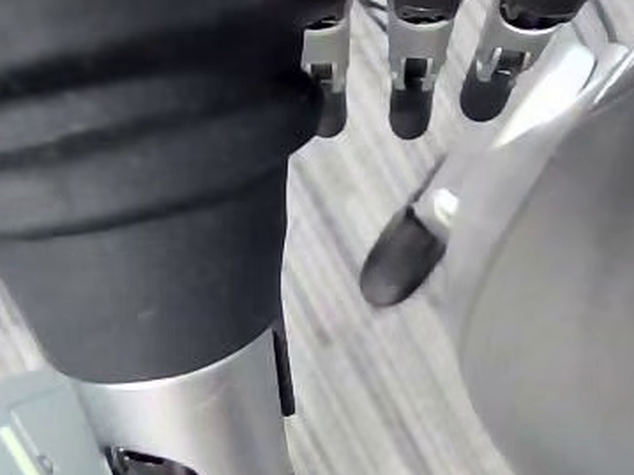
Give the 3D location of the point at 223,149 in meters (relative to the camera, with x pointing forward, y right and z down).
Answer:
(0.057, -0.010, -0.009)

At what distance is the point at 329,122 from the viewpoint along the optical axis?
0.561 ft

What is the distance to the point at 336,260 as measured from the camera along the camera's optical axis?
60.7 cm

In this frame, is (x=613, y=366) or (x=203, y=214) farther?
(x=613, y=366)

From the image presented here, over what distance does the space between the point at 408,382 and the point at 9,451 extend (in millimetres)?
411

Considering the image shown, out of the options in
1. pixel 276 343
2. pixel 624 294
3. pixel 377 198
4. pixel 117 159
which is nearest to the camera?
pixel 117 159

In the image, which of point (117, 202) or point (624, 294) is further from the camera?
point (624, 294)

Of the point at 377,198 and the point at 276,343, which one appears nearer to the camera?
the point at 276,343

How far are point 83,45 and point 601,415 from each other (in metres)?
0.143

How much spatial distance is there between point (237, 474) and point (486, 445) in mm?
570

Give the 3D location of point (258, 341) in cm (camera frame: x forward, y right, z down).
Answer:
(7.0, -0.8, 1.4)

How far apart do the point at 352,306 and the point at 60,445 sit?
34.9 centimetres

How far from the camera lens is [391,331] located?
0.593m

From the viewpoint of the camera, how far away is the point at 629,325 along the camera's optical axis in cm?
12.8

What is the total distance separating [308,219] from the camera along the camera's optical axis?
614 millimetres

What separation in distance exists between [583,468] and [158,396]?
0.131 m

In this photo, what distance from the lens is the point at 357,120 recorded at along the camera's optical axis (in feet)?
1.969

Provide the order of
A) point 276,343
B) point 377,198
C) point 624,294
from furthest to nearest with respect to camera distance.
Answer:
1. point 377,198
2. point 624,294
3. point 276,343

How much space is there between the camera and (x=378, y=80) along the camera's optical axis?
23.40 inches

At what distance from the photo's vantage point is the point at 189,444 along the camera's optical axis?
0.213ft

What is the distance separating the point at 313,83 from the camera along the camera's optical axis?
0.072 metres

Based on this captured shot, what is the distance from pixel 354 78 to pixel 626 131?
47.3cm

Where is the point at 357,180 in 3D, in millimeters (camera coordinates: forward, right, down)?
(600, 46, -63)
